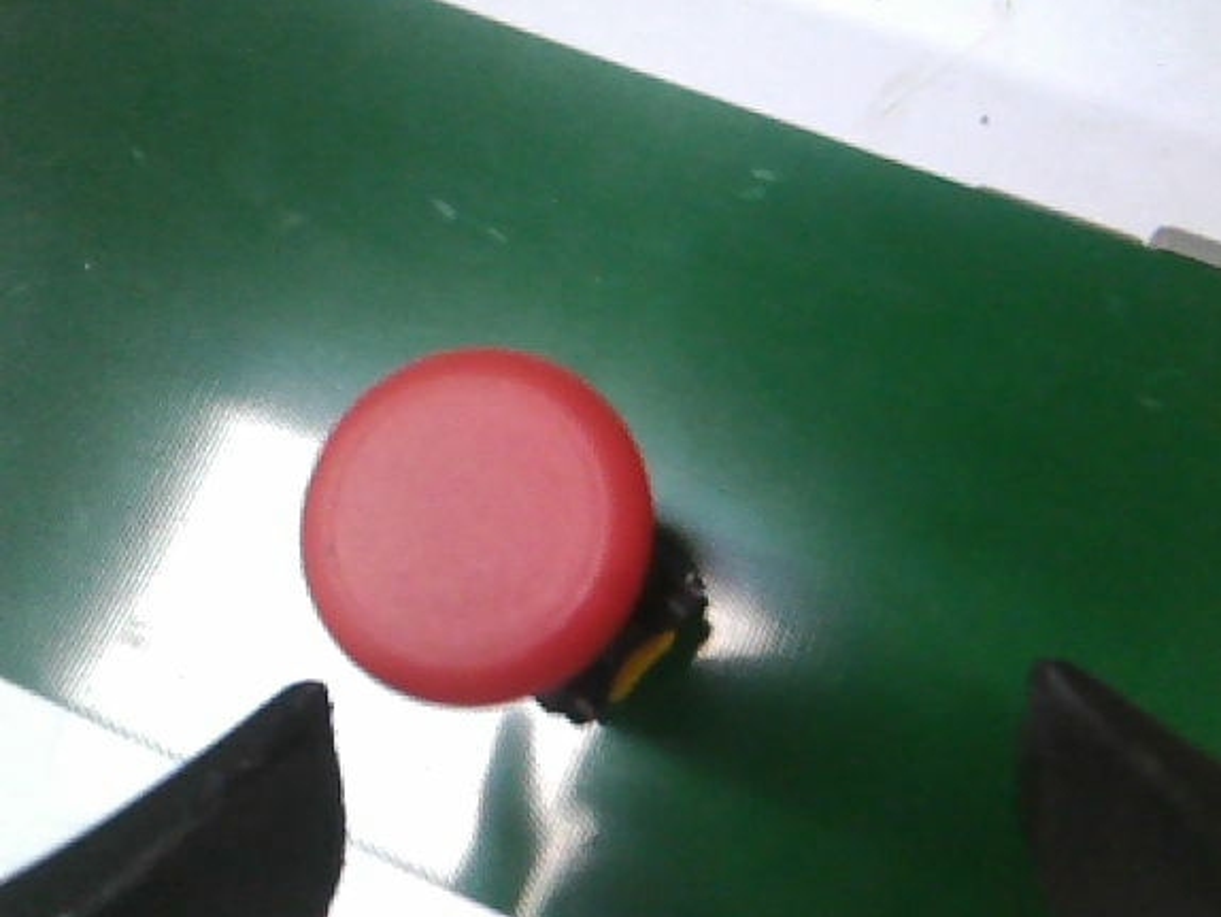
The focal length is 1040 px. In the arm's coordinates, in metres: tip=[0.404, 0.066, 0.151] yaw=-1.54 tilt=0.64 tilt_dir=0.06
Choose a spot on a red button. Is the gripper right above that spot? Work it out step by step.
Red button: pixel (479, 511)
Going straight down, the gripper lands at: (707, 759)
Offset right in the image ~ -0.021 m
Offset up in the image ~ 0.024 m
Image right, in the arm's axes = (cos(yaw), sin(yaw)) = (cos(-1.54), sin(-1.54)) = (0.031, -1.000)
Image up, in the arm's axes = (-sin(yaw), cos(yaw)) = (1.000, 0.031)
Move = offset right * image right + offset up * image up = -0.021 * (0.031, -1.000) + 0.024 * (1.000, 0.031) = (0.023, 0.022) m
New position = tip + move = (0.404, 0.066) + (0.023, 0.022) = (0.427, 0.088) m
Distance to move = sqrt(0.023**2 + 0.022**2) = 0.032 m
Lined up (within 0.02 m)? 0.032 >= 0.02, so no
